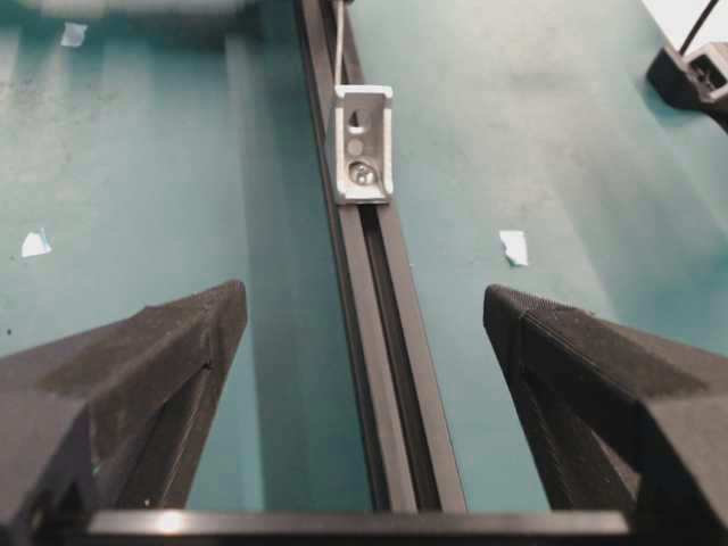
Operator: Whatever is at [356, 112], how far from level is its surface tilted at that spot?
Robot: Approximately 89°.
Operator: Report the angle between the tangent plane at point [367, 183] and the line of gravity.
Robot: Approximately 84°.
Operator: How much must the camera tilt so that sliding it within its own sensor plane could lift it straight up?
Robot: Approximately 50°.
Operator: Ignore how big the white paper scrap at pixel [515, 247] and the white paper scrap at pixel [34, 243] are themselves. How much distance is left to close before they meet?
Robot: Approximately 16.9 cm.
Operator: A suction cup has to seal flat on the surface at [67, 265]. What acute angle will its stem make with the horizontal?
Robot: Approximately 90°.
